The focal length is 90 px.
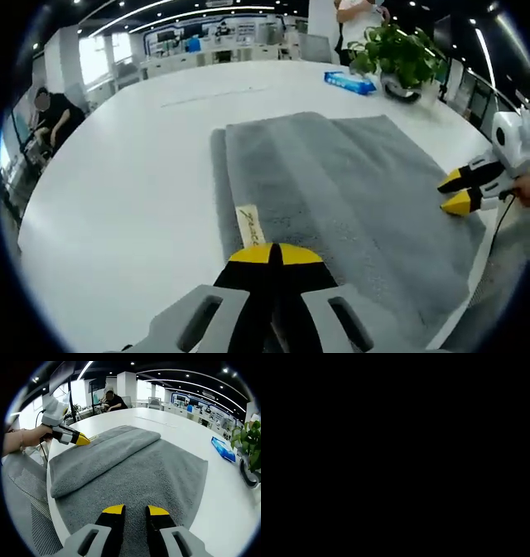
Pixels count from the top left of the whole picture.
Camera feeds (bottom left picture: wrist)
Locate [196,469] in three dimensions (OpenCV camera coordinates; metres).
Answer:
(0.157, 0.011, 0.177)

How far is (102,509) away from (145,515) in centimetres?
6.5

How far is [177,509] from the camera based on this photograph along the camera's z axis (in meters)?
0.11

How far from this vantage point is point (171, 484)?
0.15 metres

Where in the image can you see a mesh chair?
[24, 495]

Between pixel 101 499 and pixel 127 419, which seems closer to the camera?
pixel 101 499

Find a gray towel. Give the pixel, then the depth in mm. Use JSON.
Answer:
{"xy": [102, 452], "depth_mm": 203}

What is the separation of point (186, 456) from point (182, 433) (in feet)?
0.67

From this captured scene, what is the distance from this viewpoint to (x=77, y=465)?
16.8 cm

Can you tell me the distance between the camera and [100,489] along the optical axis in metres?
0.14

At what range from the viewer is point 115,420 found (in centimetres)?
46.8

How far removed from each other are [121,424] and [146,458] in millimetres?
299

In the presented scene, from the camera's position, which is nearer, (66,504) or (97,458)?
(66,504)

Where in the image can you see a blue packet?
(223,449)

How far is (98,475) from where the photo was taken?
15.9 centimetres

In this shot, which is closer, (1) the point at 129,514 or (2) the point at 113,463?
(1) the point at 129,514

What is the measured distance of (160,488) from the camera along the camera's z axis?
14.2 centimetres

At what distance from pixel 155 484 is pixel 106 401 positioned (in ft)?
7.21

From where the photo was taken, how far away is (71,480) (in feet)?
0.45

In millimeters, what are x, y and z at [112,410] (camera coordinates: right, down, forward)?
(-520, -1289, 1696)
